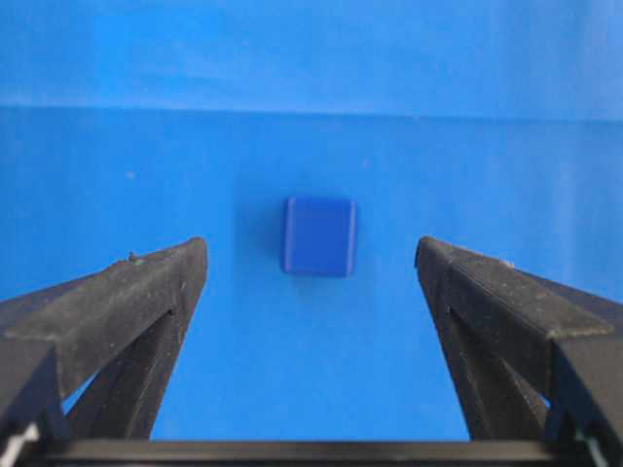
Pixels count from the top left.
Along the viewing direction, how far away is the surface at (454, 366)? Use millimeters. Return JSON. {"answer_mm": 138}
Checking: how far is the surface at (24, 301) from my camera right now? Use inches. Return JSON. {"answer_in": 4.3}
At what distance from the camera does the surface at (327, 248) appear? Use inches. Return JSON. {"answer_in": 12.3}
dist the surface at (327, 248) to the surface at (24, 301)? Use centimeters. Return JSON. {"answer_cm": 21.2}
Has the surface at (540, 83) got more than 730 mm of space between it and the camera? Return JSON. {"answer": false}
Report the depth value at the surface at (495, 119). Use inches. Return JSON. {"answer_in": 13.6}
